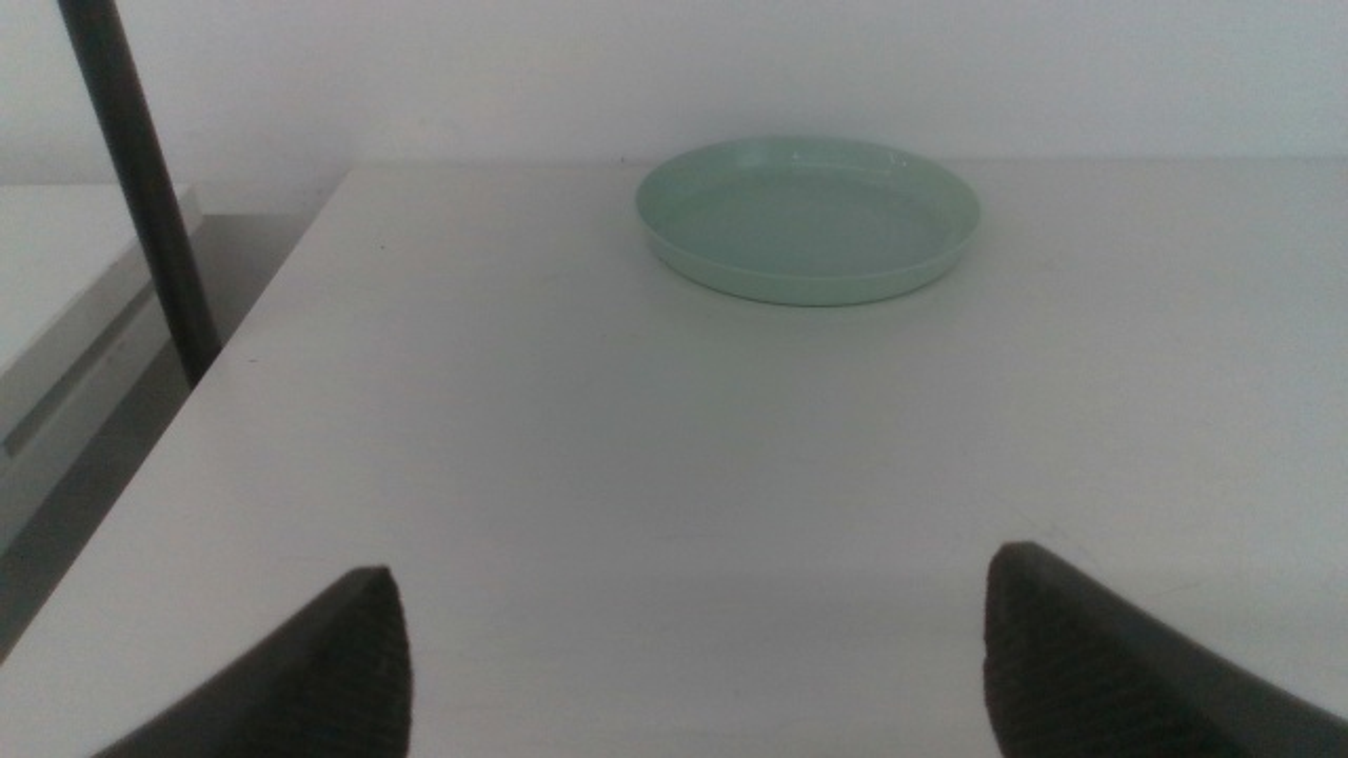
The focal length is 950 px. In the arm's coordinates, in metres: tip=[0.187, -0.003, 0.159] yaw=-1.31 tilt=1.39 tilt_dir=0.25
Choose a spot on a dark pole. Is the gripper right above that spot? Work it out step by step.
Dark pole: pixel (144, 190)
Spot straight below the gripper: below the picture
Gap right in the picture ≈ -0.218 m
Gap up in the picture ≈ 0.296 m
Picture right, in the arm's axes = (cos(yaw), sin(yaw)) = (cos(-1.31), sin(-1.31)) = (0.258, -0.966)
Picture up, in the arm's axes = (-sin(yaw), cos(yaw)) = (0.966, 0.258)
Move = gap right * picture right + gap up * picture up = -0.218 * (0.258, -0.966) + 0.296 * (0.966, 0.258) = (0.230, 0.287) m
New position = tip + move = (0.187, -0.003) + (0.230, 0.287) = (0.417, 0.284) m
Distance to move = sqrt(0.230^2 + 0.287^2) = 0.368 m
Lined up (within 0.02 m)? 0.368 >= 0.02, so no
